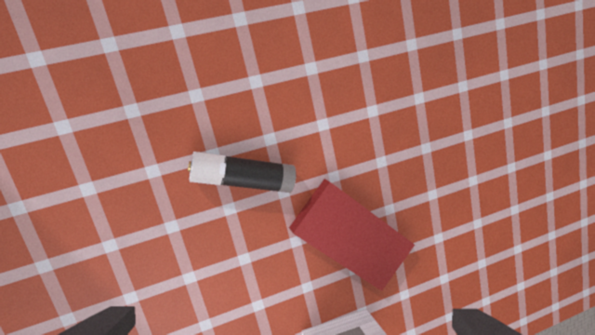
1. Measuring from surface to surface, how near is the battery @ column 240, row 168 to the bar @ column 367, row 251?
14 millimeters.
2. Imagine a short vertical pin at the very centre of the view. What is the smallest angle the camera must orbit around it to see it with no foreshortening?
71 deg.
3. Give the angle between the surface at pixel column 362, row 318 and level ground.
90 deg.
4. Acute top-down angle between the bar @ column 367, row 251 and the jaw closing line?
38 deg.
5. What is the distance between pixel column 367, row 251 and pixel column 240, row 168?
87 millimeters.
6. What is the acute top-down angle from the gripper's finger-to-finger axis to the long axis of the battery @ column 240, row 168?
11 deg.
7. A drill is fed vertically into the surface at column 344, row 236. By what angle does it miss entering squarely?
0 deg.
